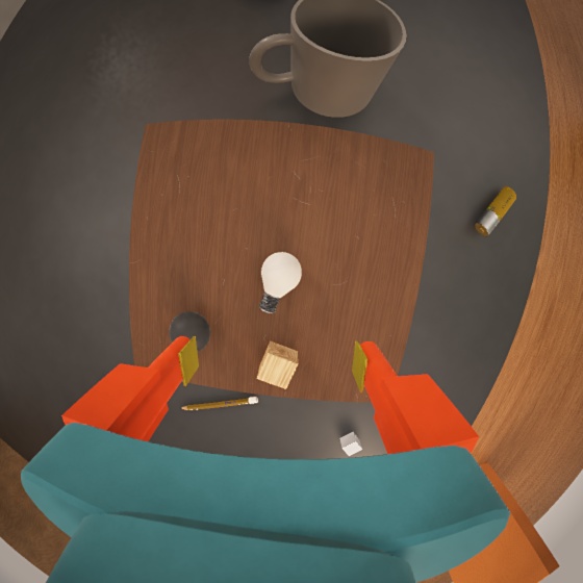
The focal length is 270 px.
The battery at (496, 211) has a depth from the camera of 22.9 cm.
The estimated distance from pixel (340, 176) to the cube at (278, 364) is 19.3 cm.
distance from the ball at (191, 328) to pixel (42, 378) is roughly 35.7 cm
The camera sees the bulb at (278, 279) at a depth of 22.9 cm.
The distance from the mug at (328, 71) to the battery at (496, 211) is 22.6 cm.
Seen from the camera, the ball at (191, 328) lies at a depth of 23.7 cm.
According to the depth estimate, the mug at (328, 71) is 15.1 cm from the camera.
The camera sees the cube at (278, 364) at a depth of 25.1 cm.
